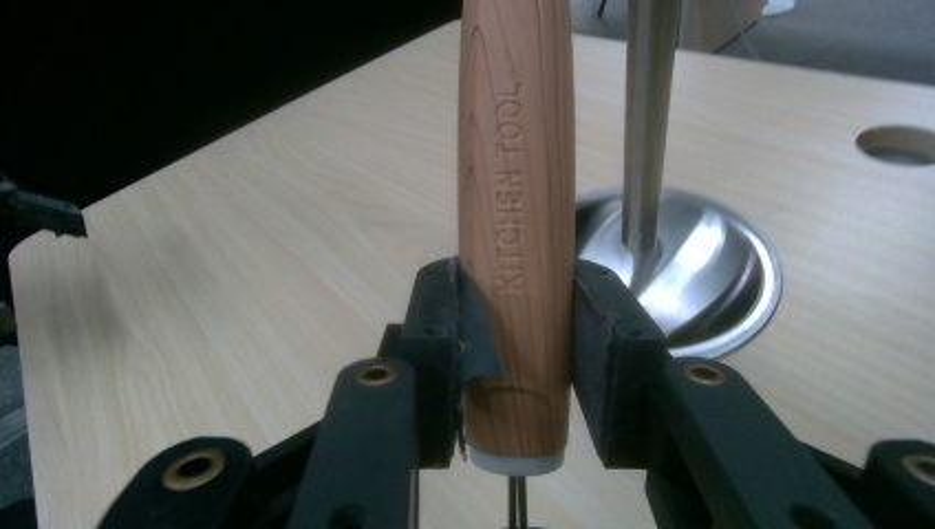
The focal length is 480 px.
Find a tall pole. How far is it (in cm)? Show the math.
Location: (649, 113)
Edges: (624, 145), (664, 146)
Apparent span = √((664 − 624)² + (146 − 145)²) = 40 px
Physical span ≈ 1.7 cm
Depth = focal length × physical span / apparent span = 480 × 1.7 / 40 = 20.4 cm
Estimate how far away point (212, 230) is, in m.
0.392
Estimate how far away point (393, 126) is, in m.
0.445
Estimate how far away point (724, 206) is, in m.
0.279
